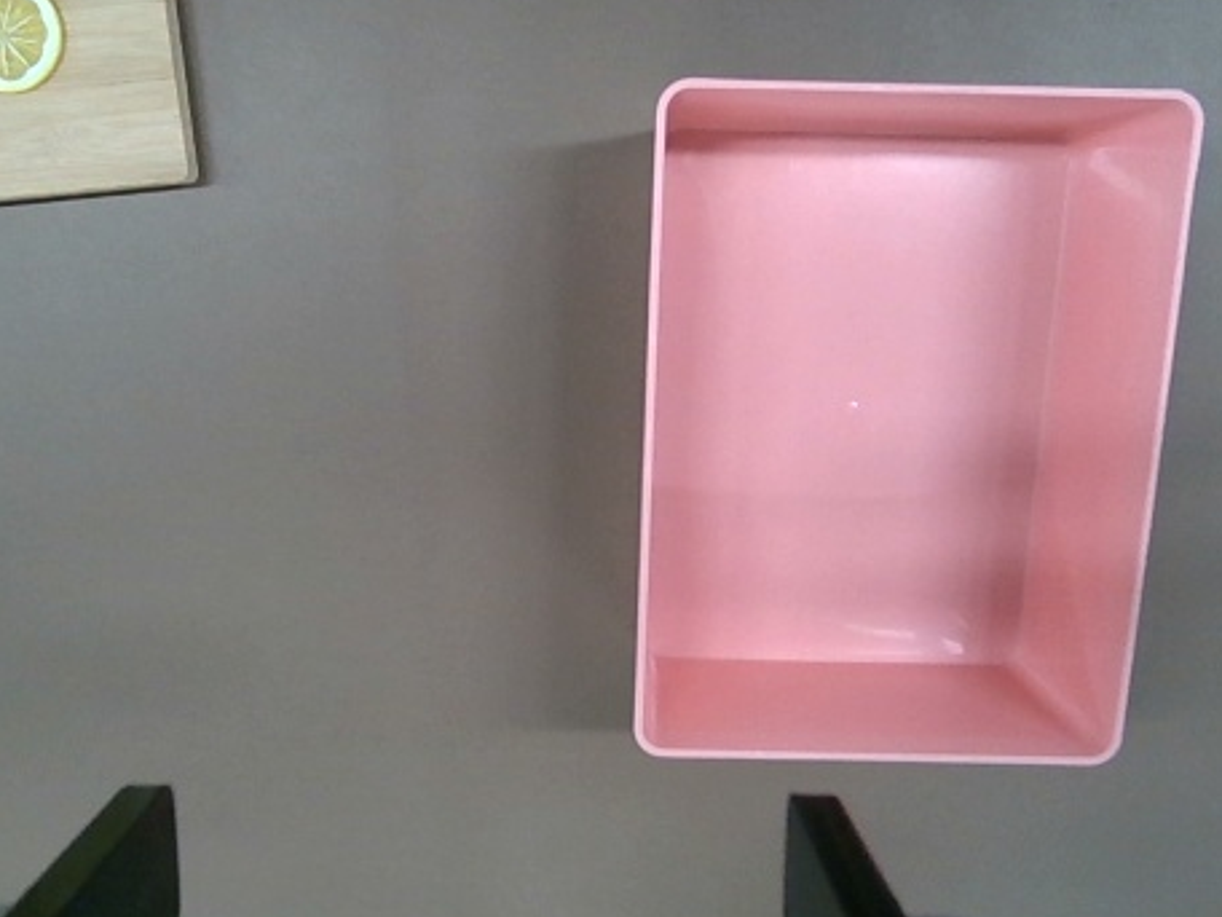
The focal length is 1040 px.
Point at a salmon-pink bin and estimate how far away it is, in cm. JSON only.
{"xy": [912, 298], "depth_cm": 56.4}
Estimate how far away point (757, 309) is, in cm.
56.7
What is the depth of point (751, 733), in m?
0.52
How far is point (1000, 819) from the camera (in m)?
0.62
